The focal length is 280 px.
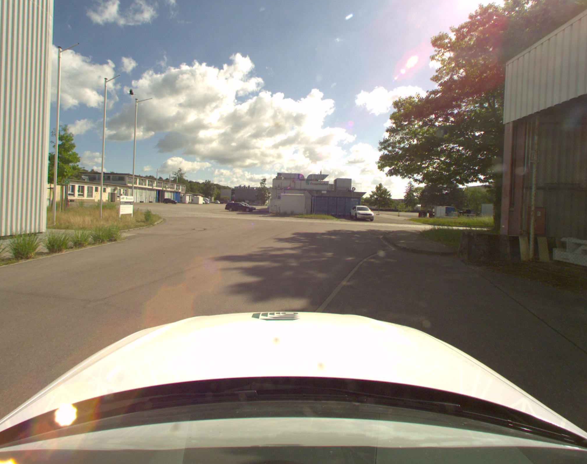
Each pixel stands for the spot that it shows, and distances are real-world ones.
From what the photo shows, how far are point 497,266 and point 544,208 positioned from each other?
2.75 m

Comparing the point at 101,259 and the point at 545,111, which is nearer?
the point at 101,259

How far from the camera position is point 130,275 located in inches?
210

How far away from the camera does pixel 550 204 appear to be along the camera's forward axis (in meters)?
8.69

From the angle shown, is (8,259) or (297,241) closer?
(8,259)

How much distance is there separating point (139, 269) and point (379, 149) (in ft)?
56.0

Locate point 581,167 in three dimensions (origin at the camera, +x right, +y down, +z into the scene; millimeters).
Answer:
(8124, -1858, 8626)

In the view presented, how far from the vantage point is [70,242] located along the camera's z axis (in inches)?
280

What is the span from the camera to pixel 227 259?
7294 mm

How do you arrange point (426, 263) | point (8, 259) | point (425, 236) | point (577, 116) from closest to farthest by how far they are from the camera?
point (8, 259) → point (426, 263) → point (577, 116) → point (425, 236)

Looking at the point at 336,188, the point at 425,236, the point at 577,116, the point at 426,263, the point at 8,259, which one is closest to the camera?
the point at 8,259

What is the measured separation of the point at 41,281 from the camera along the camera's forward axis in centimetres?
457

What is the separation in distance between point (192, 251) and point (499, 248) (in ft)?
27.6

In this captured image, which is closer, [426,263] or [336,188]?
[426,263]

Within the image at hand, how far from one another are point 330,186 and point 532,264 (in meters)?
35.9

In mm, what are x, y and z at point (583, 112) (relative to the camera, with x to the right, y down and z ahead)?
(8200, -3381, 8484)

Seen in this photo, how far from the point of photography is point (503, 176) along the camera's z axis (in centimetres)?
864

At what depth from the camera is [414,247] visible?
978 cm

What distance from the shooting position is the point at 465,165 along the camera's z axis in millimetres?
18115

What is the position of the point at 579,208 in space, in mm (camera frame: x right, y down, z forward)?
(8011, -713, 8678)

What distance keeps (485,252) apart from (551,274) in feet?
5.33

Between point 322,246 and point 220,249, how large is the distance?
3.60m

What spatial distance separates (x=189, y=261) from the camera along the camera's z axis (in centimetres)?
664
